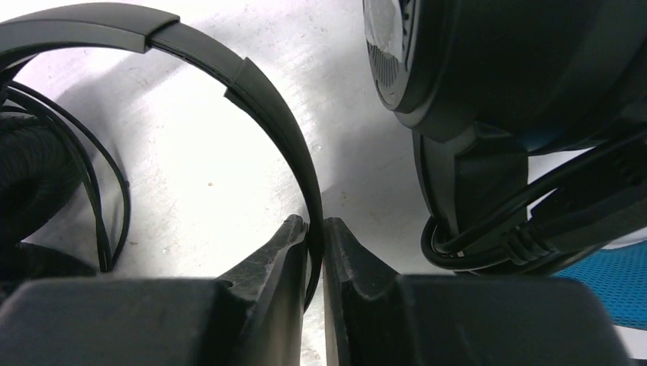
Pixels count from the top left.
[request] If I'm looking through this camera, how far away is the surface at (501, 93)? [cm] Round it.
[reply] Estimated at 6 centimeters.
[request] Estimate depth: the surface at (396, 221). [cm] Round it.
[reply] 16 centimeters, roughly.
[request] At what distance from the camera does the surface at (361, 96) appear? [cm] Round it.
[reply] About 14 centimeters from the camera.
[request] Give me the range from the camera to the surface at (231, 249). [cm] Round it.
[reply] 17 centimeters.
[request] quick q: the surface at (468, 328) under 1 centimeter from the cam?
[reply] no
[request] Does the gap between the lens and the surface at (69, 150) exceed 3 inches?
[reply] yes
